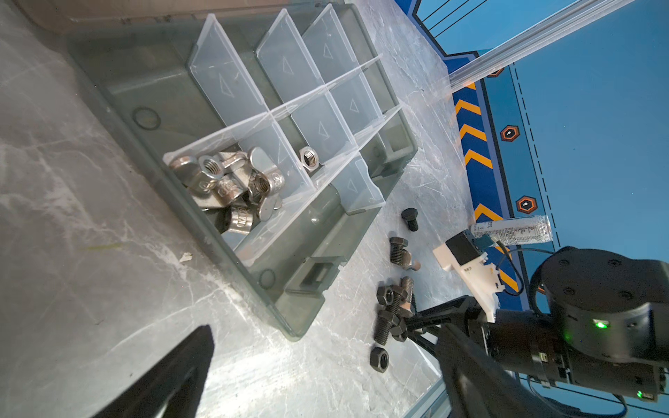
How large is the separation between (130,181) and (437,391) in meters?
0.458

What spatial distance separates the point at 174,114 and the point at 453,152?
0.635 metres

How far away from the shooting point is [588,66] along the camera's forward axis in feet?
1.867

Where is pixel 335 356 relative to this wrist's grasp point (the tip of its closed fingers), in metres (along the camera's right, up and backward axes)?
(0.010, -0.092, -0.143)

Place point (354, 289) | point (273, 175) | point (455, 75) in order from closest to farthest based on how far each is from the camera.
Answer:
point (273, 175) → point (354, 289) → point (455, 75)

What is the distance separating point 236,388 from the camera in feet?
0.561

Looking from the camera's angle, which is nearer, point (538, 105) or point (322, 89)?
point (322, 89)

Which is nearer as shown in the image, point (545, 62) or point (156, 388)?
point (156, 388)

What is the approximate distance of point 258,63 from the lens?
233 millimetres

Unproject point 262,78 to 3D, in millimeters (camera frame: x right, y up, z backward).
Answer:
(-64, 118, -234)

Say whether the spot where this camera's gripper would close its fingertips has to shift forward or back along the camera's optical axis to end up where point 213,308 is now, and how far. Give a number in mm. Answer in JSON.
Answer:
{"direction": "forward", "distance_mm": 76}

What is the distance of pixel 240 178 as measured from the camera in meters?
0.174

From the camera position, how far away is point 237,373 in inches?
6.82

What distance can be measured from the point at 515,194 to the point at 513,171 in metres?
0.061

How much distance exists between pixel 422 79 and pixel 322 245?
0.497 metres

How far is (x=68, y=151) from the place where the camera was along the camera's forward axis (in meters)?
0.134

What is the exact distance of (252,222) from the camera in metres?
0.184

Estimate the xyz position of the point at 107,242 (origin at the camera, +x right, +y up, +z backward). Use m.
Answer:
(-0.129, -0.021, -0.138)

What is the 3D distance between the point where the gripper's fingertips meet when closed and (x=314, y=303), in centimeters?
8.5

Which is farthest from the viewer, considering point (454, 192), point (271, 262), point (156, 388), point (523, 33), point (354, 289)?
point (523, 33)

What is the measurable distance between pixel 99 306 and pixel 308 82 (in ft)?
0.696

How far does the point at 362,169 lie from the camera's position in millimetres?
235

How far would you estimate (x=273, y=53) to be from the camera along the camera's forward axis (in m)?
0.220

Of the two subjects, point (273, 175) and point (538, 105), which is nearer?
point (273, 175)

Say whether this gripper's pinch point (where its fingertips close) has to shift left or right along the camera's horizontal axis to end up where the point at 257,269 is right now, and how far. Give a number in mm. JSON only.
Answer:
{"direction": "left", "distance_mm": 57}

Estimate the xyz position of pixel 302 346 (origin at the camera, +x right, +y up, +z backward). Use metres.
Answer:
(-0.021, -0.121, -0.214)

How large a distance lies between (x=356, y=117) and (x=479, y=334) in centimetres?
25.8
